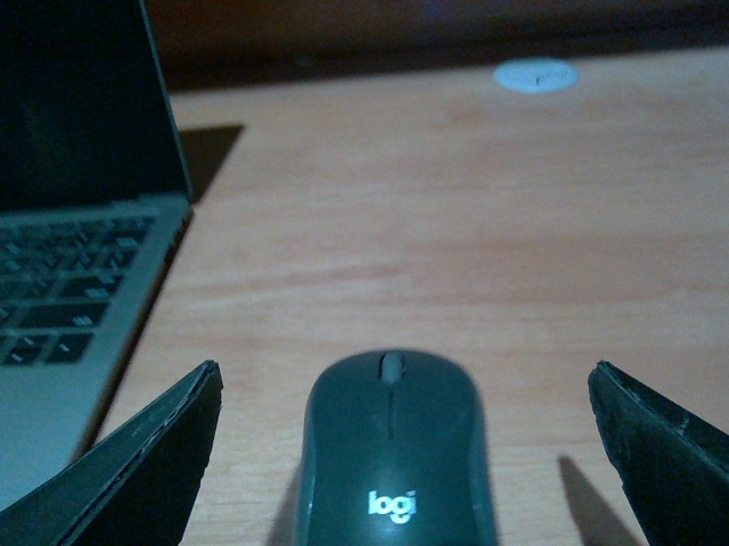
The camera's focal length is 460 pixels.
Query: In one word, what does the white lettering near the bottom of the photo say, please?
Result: logi
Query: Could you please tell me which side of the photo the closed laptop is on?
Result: The left, but it's open.
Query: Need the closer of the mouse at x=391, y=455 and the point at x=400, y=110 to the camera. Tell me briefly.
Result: It's the mouse at x=391, y=455.
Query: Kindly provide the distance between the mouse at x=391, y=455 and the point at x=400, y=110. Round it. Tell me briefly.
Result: About 12 inches.
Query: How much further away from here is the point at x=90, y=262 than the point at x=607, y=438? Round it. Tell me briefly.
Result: 6 inches, approximately.
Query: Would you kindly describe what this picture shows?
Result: A dark computer mouse sits on a light wooden surface between two dark gripper fingers, with part of an open laptop on the left and a small pale round object near the back.
